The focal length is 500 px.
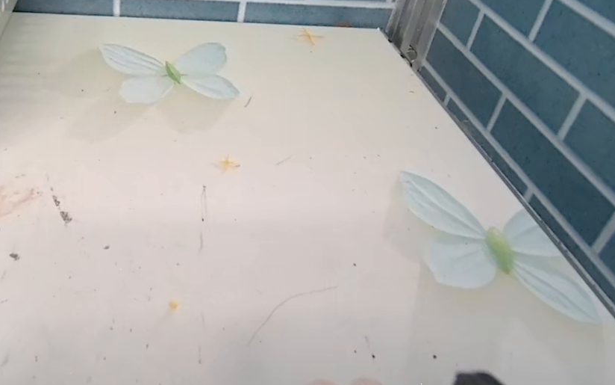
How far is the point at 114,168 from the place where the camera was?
0.287 meters

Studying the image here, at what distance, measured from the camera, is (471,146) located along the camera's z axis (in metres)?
0.398

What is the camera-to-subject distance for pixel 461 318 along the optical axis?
0.287 meters

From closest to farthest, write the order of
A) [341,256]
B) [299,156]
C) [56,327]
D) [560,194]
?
[56,327]
[341,256]
[299,156]
[560,194]

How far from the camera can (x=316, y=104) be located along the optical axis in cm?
39.0

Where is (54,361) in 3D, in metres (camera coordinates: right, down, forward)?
(-0.106, 0.066, 0.205)

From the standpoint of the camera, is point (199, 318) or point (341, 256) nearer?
point (199, 318)

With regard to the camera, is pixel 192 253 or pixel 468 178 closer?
pixel 192 253

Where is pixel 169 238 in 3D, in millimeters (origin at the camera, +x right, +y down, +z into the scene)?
(-75, 22, 265)

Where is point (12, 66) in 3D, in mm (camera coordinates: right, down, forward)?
(-216, -84, 325)

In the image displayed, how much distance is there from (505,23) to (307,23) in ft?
0.587

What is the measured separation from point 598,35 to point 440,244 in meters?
0.184

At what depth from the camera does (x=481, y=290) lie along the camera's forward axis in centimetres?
30.4

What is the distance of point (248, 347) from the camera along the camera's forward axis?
0.779 feet

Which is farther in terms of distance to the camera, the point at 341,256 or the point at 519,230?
the point at 519,230

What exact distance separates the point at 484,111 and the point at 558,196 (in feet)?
0.313

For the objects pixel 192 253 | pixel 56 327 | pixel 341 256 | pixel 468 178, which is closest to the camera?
pixel 56 327

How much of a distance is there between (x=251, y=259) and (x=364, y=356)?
66 millimetres

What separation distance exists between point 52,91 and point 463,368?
0.284 meters

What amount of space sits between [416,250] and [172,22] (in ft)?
0.879

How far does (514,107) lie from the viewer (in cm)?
45.4

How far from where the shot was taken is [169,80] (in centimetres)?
36.3

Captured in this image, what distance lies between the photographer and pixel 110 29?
0.391 meters
